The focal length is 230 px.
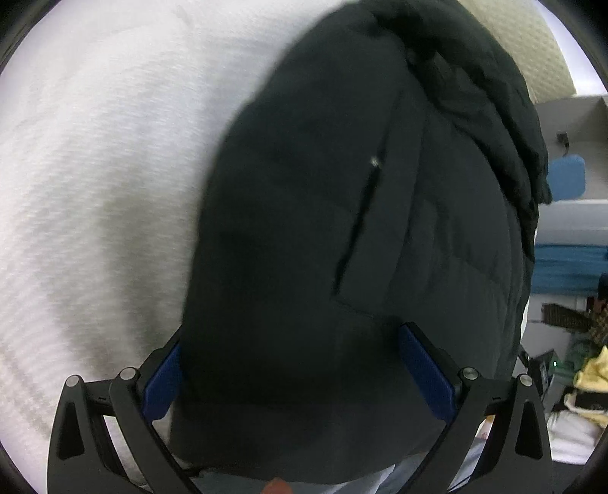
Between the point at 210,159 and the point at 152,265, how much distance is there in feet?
0.202

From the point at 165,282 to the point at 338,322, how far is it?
0.087 meters

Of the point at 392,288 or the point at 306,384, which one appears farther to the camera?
the point at 392,288

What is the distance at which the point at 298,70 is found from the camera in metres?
0.101

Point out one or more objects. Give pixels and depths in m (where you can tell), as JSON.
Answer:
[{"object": "bulky black padded jacket", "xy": [323, 228], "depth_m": 0.102}, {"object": "dark zip slit", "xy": [358, 224], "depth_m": 0.109}, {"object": "white textured cover", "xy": [94, 189]}]

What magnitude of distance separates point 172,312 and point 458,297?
0.182 meters

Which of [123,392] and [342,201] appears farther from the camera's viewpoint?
[342,201]

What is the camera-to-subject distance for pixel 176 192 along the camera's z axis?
0.103 m

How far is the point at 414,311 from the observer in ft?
0.407

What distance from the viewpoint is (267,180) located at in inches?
3.73

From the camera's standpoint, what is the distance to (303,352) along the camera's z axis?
0.097 meters

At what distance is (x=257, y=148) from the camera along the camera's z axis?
0.096 metres

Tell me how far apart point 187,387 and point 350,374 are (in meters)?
0.080

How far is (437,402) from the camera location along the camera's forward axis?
0.215 ft

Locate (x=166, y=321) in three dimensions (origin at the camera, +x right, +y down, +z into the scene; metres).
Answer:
(-0.068, 0.034, 0.103)

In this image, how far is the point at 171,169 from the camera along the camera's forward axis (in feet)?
0.331

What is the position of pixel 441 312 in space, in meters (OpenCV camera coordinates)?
(0.095, 0.038, 0.132)
